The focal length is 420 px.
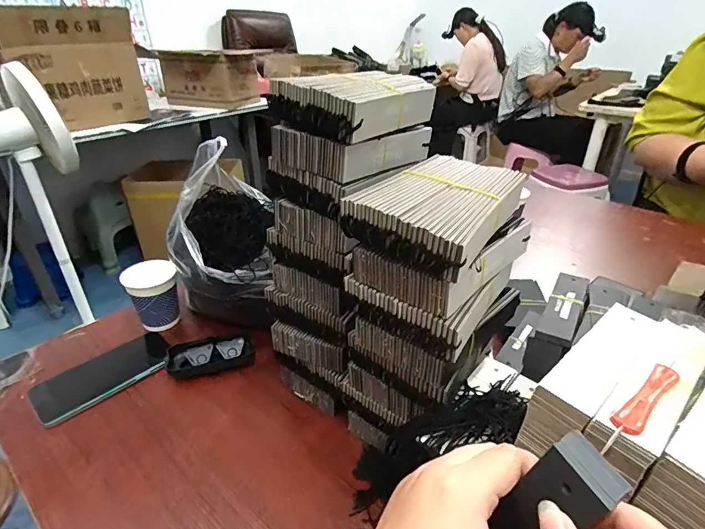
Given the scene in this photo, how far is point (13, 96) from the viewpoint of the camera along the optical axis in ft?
4.735

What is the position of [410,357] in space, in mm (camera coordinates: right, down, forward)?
(49, 80, 355)

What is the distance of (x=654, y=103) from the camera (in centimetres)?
114.8

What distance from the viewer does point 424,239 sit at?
0.286 meters

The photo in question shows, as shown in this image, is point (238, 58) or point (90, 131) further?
point (238, 58)

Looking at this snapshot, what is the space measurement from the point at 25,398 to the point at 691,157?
4.546 feet

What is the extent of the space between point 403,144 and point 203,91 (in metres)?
1.941

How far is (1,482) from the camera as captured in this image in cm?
86.5

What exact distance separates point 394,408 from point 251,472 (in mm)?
165

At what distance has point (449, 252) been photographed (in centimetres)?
27.5

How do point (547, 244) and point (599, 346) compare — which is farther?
point (547, 244)

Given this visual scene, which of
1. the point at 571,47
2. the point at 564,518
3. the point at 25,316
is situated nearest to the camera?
the point at 564,518

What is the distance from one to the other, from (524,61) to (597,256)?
2.058 meters

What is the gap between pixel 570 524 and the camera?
7.50 inches

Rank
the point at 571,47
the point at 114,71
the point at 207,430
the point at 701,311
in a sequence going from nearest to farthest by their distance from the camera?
the point at 207,430
the point at 701,311
the point at 114,71
the point at 571,47

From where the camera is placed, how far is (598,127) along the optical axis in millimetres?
2153

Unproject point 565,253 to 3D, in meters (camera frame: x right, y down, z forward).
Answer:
(0.422, -0.021, 0.827)

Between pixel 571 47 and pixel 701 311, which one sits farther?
pixel 571 47

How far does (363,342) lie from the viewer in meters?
0.389

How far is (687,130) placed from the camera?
1.081 meters

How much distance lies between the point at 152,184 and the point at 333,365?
196.3 centimetres

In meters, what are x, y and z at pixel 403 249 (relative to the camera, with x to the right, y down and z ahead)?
(0.037, -0.011, 0.302)

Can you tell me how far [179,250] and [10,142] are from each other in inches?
47.75
